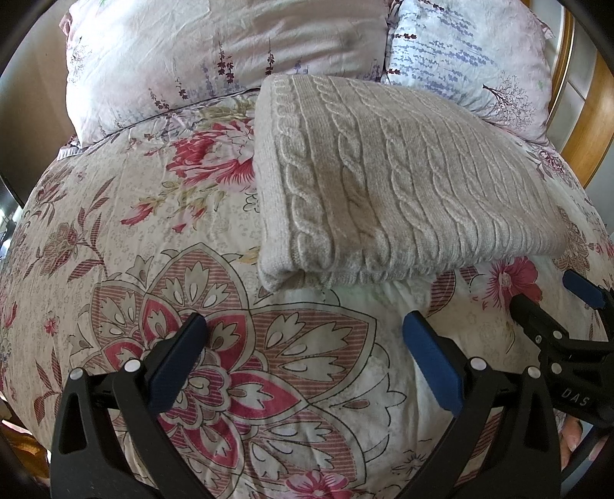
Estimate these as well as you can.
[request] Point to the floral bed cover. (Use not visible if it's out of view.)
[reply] (154, 246)
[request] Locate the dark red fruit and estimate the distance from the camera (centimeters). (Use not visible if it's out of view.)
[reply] not visible
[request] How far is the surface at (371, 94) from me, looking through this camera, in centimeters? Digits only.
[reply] 14.5
